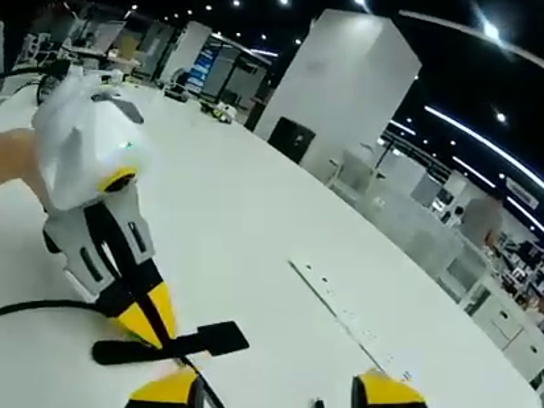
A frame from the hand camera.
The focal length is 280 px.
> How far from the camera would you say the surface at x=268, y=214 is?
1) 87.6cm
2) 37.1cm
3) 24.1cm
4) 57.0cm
4)
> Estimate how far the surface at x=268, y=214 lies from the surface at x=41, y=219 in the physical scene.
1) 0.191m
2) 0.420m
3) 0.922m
2)
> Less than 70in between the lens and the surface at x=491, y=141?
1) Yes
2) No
2)
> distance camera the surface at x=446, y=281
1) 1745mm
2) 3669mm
1)
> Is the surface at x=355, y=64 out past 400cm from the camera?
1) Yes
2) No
2)
